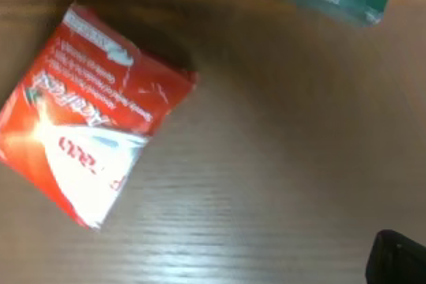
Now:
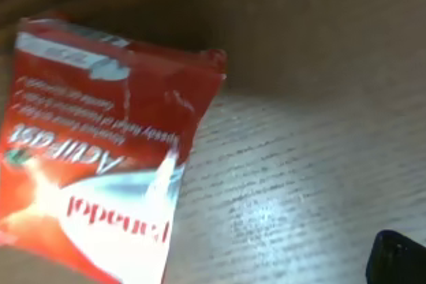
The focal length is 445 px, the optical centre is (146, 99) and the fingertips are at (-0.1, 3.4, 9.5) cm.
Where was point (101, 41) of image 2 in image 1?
[120, 36]
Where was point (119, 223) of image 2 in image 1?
[90, 166]
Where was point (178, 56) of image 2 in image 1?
[167, 64]
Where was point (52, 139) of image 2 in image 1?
[64, 90]
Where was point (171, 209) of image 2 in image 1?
[129, 167]
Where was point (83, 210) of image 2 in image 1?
[68, 149]
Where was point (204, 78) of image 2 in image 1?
[180, 83]
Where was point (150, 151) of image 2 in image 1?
[130, 120]
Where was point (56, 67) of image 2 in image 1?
[85, 42]
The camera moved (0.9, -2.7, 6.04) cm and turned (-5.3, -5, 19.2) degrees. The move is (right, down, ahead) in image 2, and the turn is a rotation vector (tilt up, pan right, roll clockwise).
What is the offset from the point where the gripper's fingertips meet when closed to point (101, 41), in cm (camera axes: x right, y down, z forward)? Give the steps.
Match in image 1: (120, 36)
Lens distortion: small
With the camera's turn undone = (120, 36) rotated by (5.3, 5, -19.2) degrees = (132, 0)
Shift in y = 0 - 41 = -41 px
Pixels from centre = 0 - 99 = -99 px
Depth = (focal length · move down - pixels from centre · move ahead) / shift = (445 · (-2.7) - (-99) · 6.04) / (-41) = (-1201.5 - (-597.96)) / (-41) = -603.54 / (-41) = 14.7 cm
Right of the camera = (x - centre x) · depth / focal length = (101 - 146) · 14.7 / 445 = -1.5 cm
Down from the camera = (y - centre y) · depth / focal length = (41 - 99) · 14.7 / 445 = -1.9 cm
Offset = (right, down, depth) - fingertips = (-1.5, -1.9, 14.7) - (-0.1, 3.4, 9.5) = (-1.4, -5.3, 5.2) cm
Between the fingers? no
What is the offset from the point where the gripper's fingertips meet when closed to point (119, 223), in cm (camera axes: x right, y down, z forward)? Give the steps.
Match in image 1: (90, 166)
Lens distortion: small
With the camera's turn undone = (90, 166) rotated by (5.3, 5, -19.2) degrees = (147, 133)
Shift in y = 133 - 223 = -90 px
Pixels from centre = 133 - 99 = 34 px
Depth = (focal length · move down - pixels from centre · move ahead) / shift = (445 · (-2.7) - 34 · 6.04) / (-90) = (-1201.5 - 205.36) / (-90) = -1406.86 / (-90) = 15.6 cm
Right of the camera = (x - centre x) · depth / focal length = (119 - 146) · 15.6 / 445 = -0.9 cm
Down from the camera = (y - centre y) · depth / focal length = (223 - 99) · 15.6 / 445 = 4.3 cm
Offset = (right, down, depth) - fingertips = (-0.9, 4.3, 15.6) - (-0.1, 3.4, 9.5) = (-0.8, 0.9, 6.1) cm
Between the fingers? no
